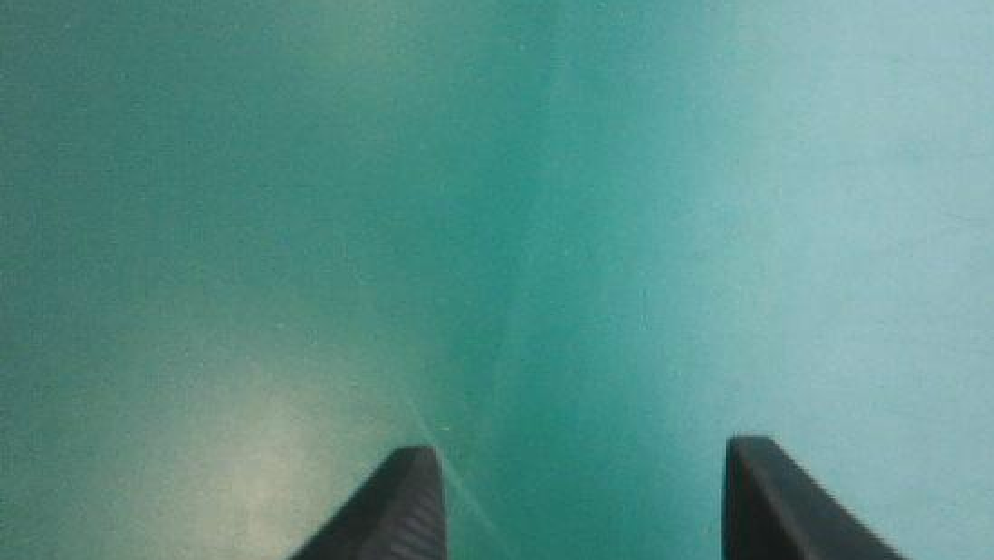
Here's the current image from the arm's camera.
- Required end-effector translation to the teal-green cover at x=815, y=154? (Unit: millimetres) Answer in JSON. Count left and up and forward as positive.
- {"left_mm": -69, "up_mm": 12, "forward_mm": 149}
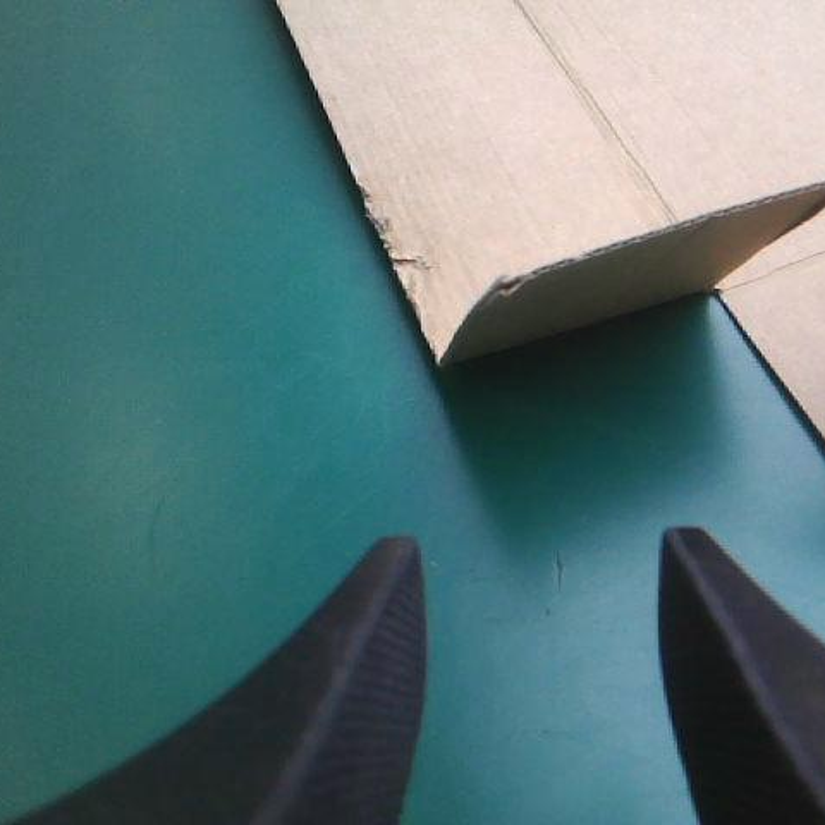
- Required end-effector translation to the box at x=676, y=122? (Unit: millimetres) Answer in JSON. Count left and up and forward as positive.
- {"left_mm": -55, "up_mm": 45, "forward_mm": 232}
